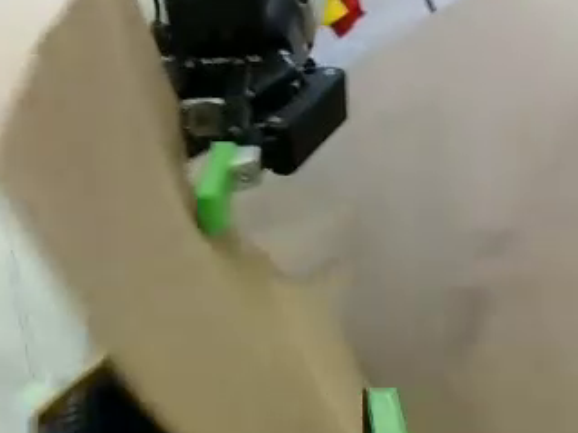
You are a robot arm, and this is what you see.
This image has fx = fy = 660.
Determine whether point (528, 31) or point (424, 368) is closer to the camera. Use a full sentence.
Of point (528, 31) and point (424, 368), nearest the camera position is point (424, 368).
How far away does point (289, 230) sit from the point where this was shot? Use a full sentence.
The camera is separated from point (289, 230) by 21.7 inches.
Depth reading at point (540, 198)? Use a full sentence.
The estimated depth of point (540, 198) from the camera is 16.1 inches.
